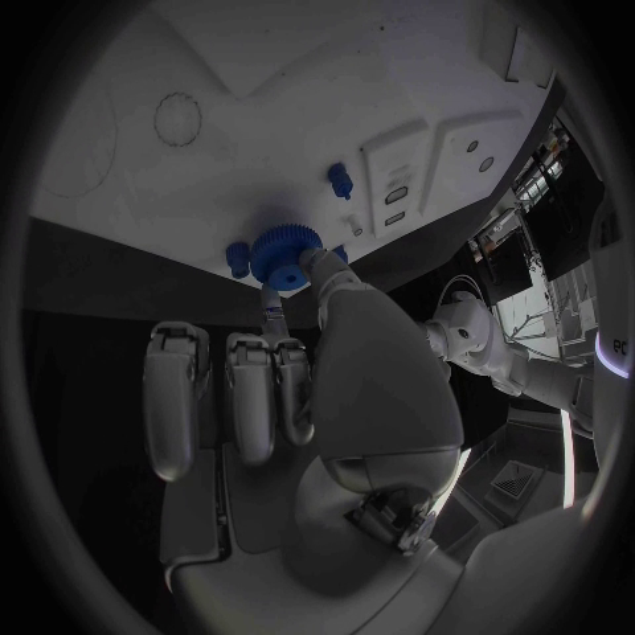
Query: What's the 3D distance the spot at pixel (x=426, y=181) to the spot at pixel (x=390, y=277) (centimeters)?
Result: Around 31.5 cm
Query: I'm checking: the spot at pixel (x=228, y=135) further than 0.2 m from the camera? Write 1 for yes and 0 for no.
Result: 0
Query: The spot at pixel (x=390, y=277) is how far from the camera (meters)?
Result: Around 0.434 m
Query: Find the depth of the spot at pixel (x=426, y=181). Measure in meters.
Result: Around 0.134 m
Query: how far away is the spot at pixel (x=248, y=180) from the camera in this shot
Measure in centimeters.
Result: Around 9.5 cm
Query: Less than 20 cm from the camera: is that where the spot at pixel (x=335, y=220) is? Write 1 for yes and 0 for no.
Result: 1
